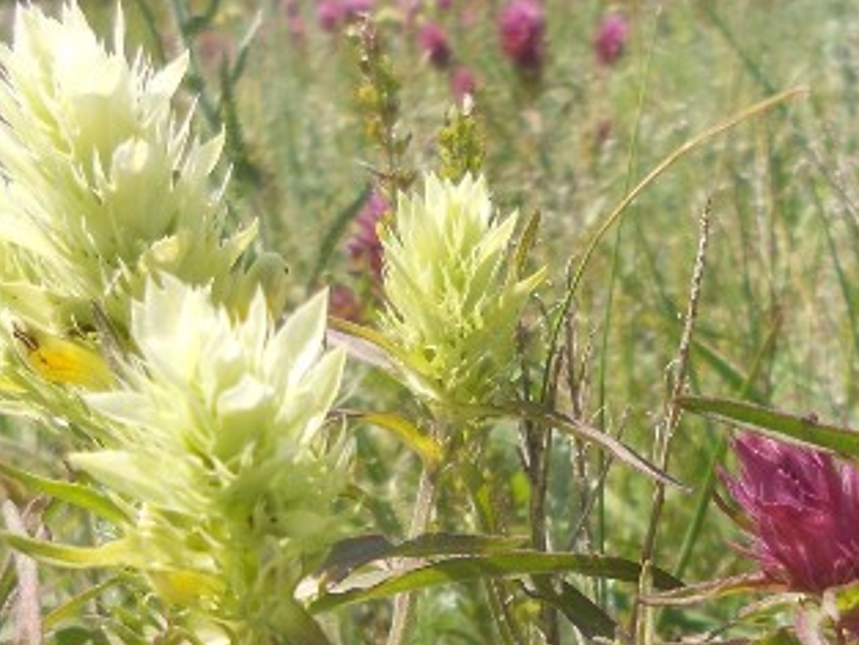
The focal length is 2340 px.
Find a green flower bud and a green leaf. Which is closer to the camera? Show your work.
Green flower bud: at (451, 295), depth ~ 42.3 cm
Green leaf: at (835, 443), depth ~ 37.7 cm
Comparison: 37.7 < 42.3
Answer: green leaf
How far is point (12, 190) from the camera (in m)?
0.41
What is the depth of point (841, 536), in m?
0.42
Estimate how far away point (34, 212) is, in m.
0.40
